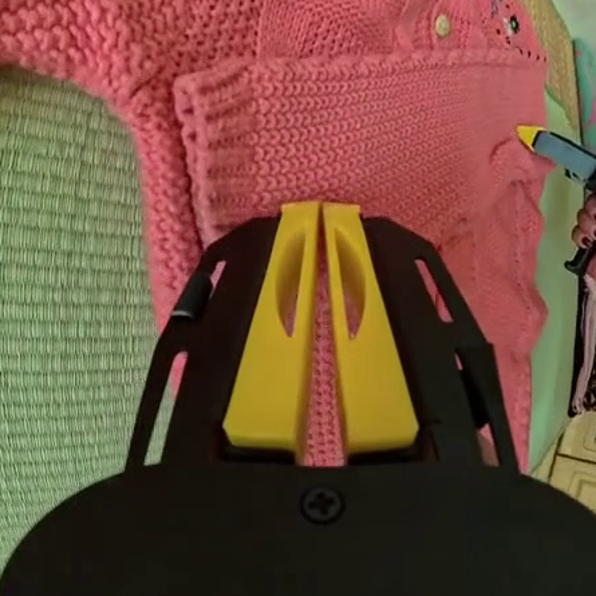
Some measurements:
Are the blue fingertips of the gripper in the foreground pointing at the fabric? The foreground gripper's fingertips are yellow, not blue, and they do point at the fabric.
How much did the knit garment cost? I can't tell the garment's price from the photo.
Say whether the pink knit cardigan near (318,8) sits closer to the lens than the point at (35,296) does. no
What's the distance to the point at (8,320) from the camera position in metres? 0.109 m
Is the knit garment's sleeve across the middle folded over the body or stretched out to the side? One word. Folded
